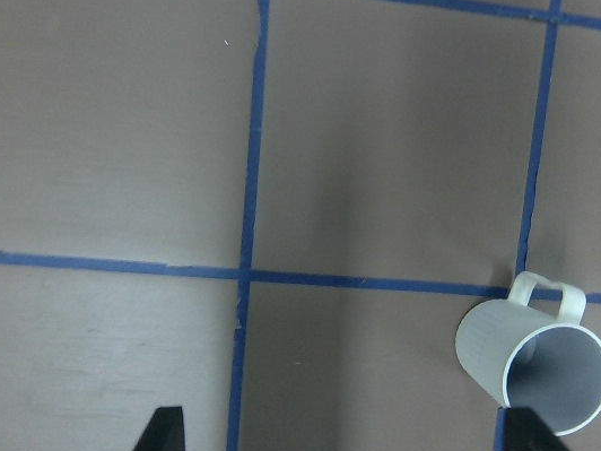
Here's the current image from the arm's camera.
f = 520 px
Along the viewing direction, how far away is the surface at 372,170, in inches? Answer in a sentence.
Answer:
The surface at 372,170 appears at a camera distance of 17.5 in.
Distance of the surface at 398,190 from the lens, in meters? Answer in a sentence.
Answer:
Relative to the camera, the surface at 398,190 sits at a depth of 0.449 m.
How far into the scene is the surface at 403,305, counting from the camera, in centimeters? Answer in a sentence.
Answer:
In this image, the depth of the surface at 403,305 is roughly 45.9 cm.
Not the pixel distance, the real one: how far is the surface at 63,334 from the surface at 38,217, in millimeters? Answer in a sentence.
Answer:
A string stretched from the surface at 63,334 to the surface at 38,217 would measure 97 mm.
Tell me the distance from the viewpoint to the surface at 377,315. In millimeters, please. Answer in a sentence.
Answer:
The estimated depth of the surface at 377,315 from the camera is 457 mm.
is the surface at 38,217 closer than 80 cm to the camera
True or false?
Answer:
True
